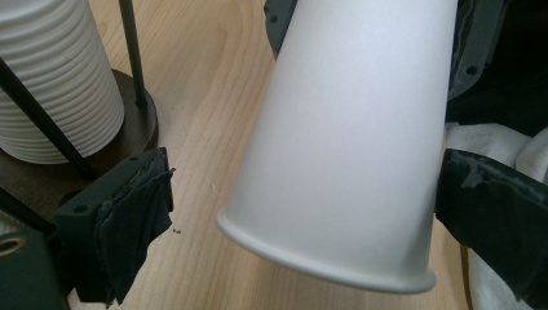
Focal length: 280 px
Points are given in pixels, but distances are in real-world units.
[INFO] point (21, 123) distance from point (96, 193): 0.116m
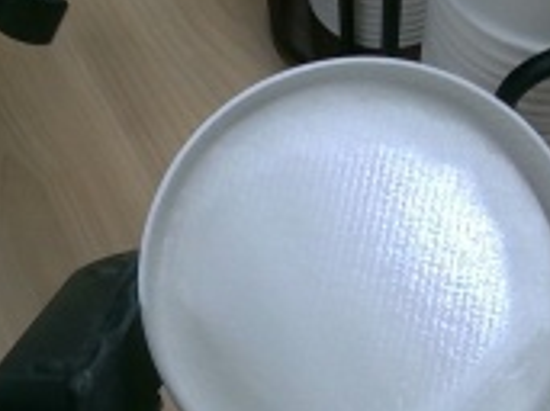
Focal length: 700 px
[INFO] point (384, 248) distance from point (165, 130): 0.251m
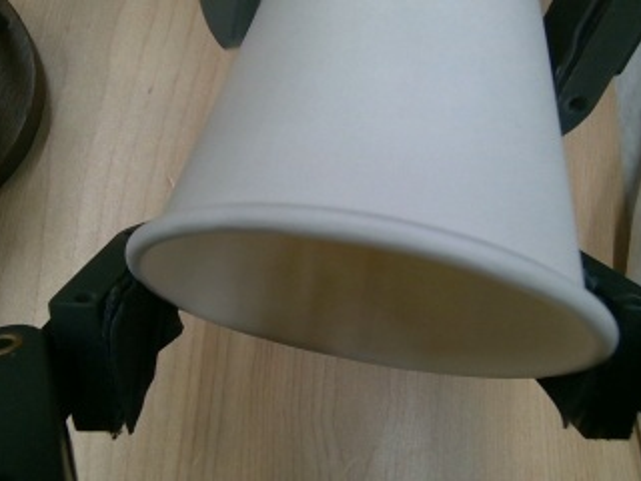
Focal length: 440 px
[INFO] point (361, 377) distance from point (59, 325): 0.121m
